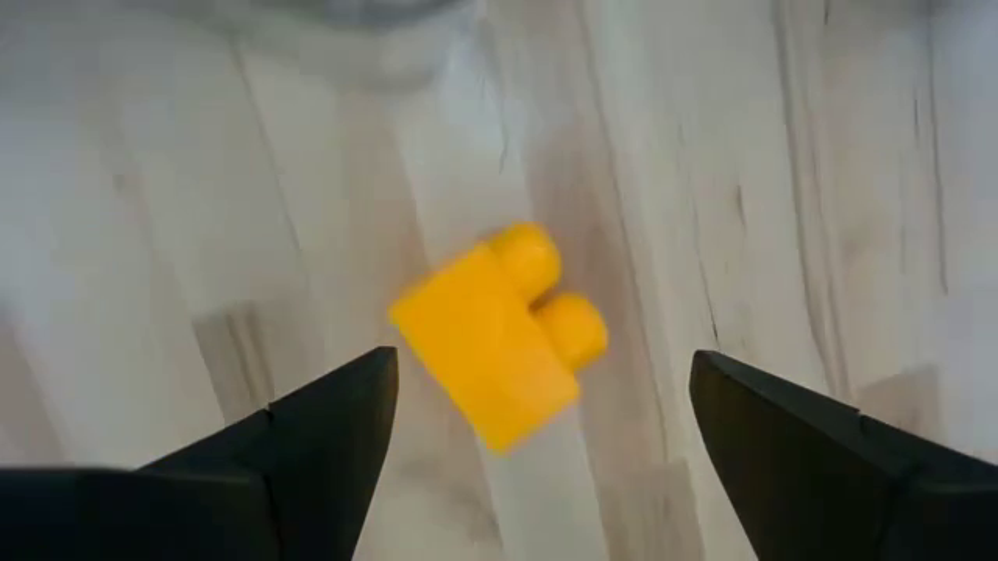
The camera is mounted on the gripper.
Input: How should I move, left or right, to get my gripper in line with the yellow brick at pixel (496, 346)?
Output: left
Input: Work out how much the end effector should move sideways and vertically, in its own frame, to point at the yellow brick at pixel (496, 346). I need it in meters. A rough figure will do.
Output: 0.01 left; 0.02 down
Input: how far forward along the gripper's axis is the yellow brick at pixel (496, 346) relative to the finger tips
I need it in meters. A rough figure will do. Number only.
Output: 0.05
